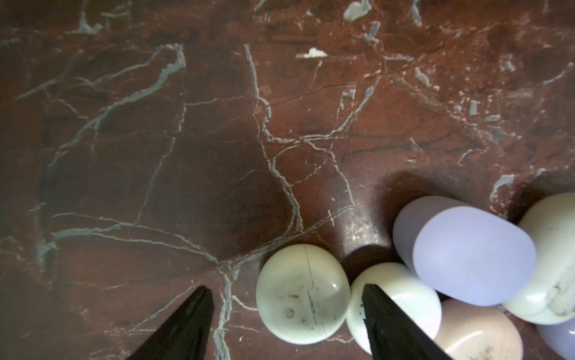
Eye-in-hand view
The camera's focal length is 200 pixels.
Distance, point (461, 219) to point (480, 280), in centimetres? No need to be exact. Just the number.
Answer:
3
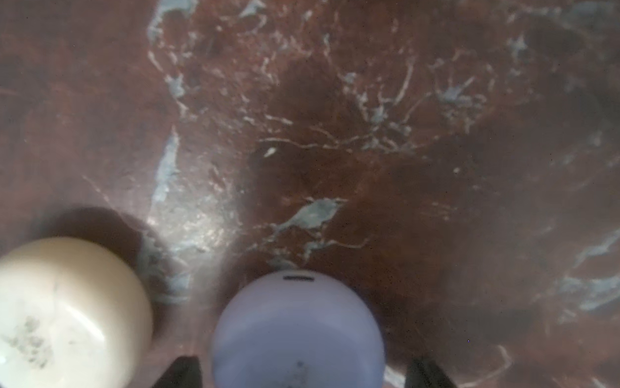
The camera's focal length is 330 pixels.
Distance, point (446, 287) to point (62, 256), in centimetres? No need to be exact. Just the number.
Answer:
11
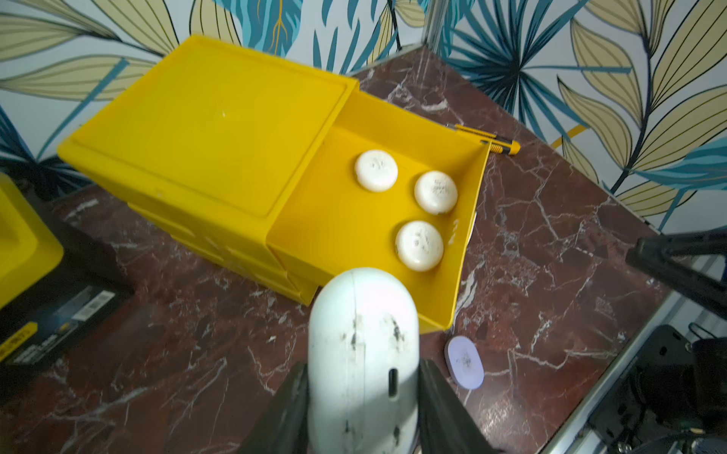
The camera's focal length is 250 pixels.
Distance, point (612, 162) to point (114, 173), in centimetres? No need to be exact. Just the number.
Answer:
79
